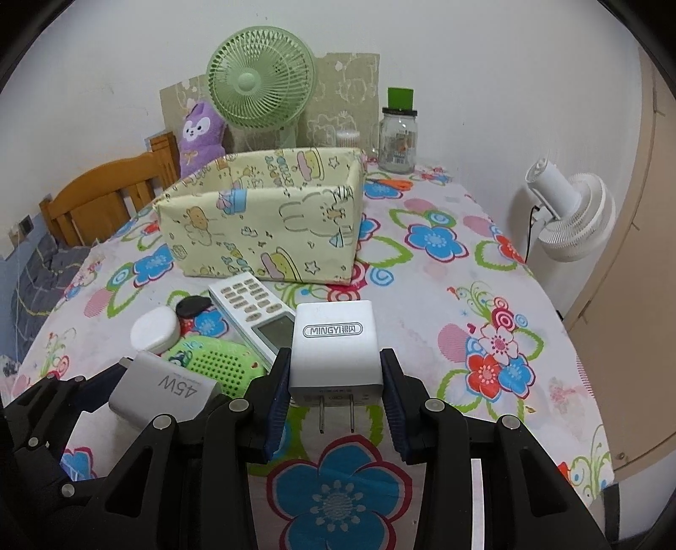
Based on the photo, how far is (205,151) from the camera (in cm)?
50.5

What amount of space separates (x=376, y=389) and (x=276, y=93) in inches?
17.78

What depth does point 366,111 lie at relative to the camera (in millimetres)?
534

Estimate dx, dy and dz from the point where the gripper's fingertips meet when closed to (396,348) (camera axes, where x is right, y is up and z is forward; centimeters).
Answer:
(4.7, -1.0, 6.8)

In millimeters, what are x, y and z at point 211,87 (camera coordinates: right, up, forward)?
(-237, 385, 340)

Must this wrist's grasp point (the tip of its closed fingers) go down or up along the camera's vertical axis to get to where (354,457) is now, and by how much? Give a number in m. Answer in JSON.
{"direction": "down", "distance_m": 0.068}

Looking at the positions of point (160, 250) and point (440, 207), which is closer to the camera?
point (160, 250)

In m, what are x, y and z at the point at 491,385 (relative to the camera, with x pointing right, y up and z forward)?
(0.120, -0.074, 0.166)

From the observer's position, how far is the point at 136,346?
180 millimetres

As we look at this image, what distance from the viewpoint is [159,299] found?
246 mm

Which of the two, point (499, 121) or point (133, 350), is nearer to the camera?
point (133, 350)

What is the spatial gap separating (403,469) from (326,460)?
1.92 inches

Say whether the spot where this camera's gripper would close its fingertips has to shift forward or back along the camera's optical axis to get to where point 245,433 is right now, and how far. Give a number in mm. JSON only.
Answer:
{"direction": "back", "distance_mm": 61}

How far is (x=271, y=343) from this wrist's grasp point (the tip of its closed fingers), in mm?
64

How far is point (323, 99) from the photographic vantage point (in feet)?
1.690

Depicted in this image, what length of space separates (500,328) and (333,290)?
0.165 m

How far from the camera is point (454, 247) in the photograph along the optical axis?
29.8 centimetres

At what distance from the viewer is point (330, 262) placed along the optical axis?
0.748 feet

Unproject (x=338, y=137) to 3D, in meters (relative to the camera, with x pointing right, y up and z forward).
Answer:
(0.005, 0.344, 0.518)

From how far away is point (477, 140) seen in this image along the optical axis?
0.550 m

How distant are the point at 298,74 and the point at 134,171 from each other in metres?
0.630

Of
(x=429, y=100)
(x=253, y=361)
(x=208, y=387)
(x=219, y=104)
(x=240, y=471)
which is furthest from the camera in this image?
(x=429, y=100)

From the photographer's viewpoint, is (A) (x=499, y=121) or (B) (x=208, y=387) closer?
(B) (x=208, y=387)

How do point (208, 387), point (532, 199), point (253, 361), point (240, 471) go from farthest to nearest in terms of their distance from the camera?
point (532, 199), point (253, 361), point (208, 387), point (240, 471)

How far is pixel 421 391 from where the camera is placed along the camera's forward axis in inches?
3.34

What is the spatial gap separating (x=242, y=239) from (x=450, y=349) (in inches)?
7.94

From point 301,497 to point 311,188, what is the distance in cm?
21.2
